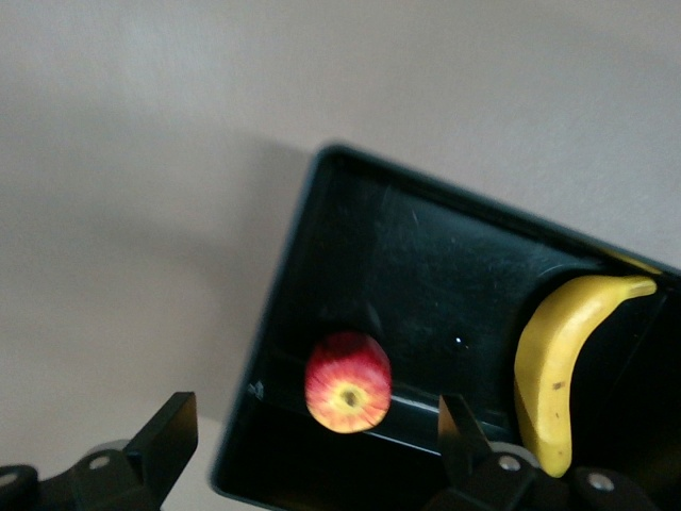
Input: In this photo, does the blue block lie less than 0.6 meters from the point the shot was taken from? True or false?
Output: Not in this picture
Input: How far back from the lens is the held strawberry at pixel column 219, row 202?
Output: Can't see any held strawberry
Input: At which pixel can you see any box wall, and how far away, in metres?
Output: column 279, row 330, 0.351 meters
Input: Please give distance of the spot at column 645, row 221 from the apple at pixel column 348, row 381.
Output: 0.269 meters
Input: Please give distance of the spot at column 261, row 243 from the spot at column 72, row 461.
Output: 0.283 meters
Input: Locate a banana with one point.
Output: column 554, row 368
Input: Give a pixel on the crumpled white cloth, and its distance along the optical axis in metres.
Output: Not in view
